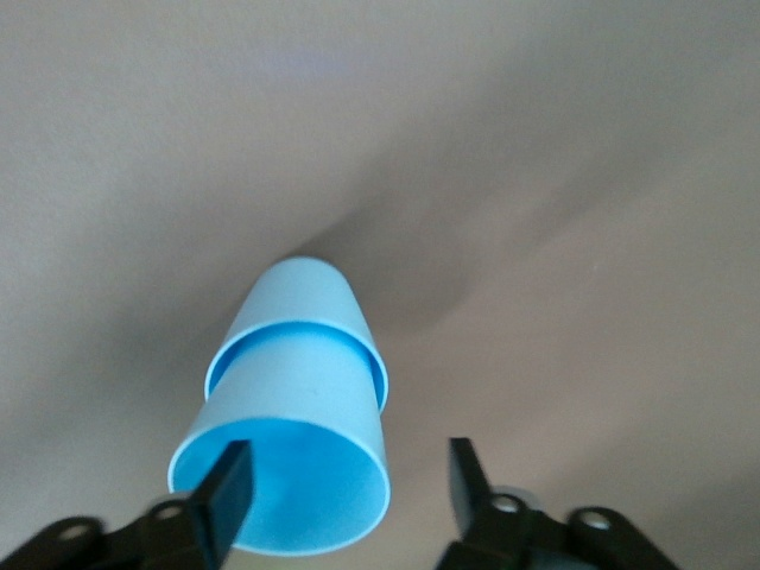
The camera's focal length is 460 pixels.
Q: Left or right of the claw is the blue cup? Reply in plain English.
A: The side of the gripper that the blue cup is on is the left.
